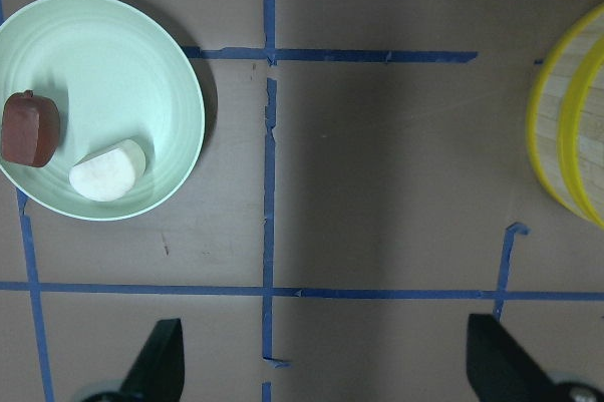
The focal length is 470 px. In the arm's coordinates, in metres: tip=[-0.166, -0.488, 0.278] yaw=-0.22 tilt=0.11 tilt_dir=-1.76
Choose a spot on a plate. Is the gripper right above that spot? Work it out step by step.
Plate: pixel (113, 41)
Going straight down, the gripper lands at: (299, 157)
Offset right in the image: about -0.162 m
Offset up in the image: about 0.109 m
Image right, in the arm's axes = (cos(yaw), sin(yaw)) = (cos(-0.22), sin(-0.22)) = (0.976, -0.218)
Image up, in the arm's axes = (-sin(yaw), cos(yaw)) = (0.218, 0.976)
Move = offset right * image right + offset up * image up = -0.162 * (0.976, -0.218) + 0.109 * (0.218, 0.976) = (-0.134, 0.142) m
Goal = tip + move = (-0.166, -0.488) + (-0.134, 0.142) = (-0.300, -0.346) m
Length of the move = sqrt((-0.134)^2 + 0.142^2) = 0.195 m
Lined up (within 0.02 m)? 0.195 >= 0.02, so no
